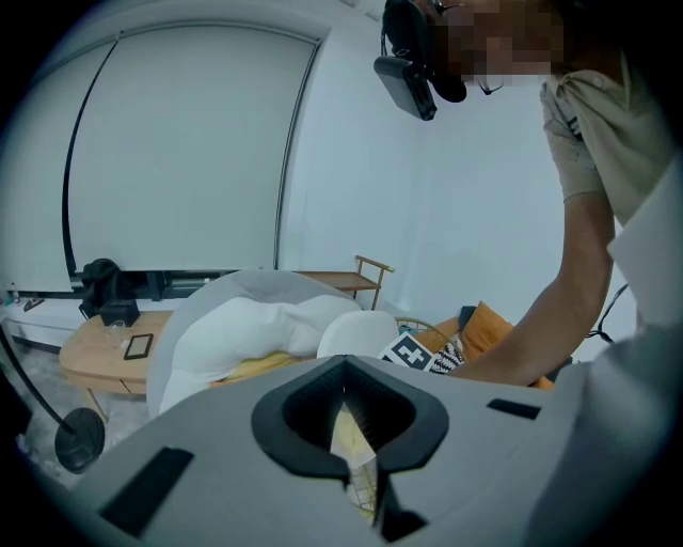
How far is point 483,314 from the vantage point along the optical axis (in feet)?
2.508

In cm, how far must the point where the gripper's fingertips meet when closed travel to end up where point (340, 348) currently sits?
26.2

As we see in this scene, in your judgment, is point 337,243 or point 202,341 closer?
point 202,341

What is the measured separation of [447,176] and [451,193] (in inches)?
6.28

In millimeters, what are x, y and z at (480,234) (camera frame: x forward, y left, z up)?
(901, -981, 270)

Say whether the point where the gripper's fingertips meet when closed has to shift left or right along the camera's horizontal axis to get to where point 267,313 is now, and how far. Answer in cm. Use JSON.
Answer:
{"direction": "left", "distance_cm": 18.6}

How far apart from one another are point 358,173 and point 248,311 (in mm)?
1076

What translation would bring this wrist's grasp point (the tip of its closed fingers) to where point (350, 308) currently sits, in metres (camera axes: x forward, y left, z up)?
(0.386, -0.023, -0.058)

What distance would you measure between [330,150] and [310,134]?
160mm

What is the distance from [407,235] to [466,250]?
1.755 feet

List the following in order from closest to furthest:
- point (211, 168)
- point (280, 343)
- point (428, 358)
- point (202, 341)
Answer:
point (428, 358), point (202, 341), point (280, 343), point (211, 168)

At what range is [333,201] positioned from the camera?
99.2 cm

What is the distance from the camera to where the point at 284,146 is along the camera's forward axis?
87.2 cm

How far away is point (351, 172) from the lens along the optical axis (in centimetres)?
98.2

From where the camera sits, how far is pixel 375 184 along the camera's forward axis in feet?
3.573

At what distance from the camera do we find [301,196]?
876 mm

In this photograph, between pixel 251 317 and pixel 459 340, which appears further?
pixel 459 340

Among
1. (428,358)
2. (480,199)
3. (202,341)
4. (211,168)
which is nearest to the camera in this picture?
(428,358)

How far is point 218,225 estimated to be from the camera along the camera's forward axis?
84.7 centimetres

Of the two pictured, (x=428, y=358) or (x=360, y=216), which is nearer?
(x=428, y=358)

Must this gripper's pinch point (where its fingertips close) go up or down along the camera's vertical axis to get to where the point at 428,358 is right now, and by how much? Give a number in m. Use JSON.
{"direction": "down", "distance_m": 0.074}

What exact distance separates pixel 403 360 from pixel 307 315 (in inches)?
10.95

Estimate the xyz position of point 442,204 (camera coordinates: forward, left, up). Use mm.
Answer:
(1121, -824, 555)

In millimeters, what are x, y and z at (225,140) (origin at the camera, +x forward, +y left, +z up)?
(686, 702, 811)

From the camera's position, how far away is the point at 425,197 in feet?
4.062

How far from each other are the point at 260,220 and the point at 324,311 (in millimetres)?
843

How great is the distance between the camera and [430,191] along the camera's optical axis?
1.189 m
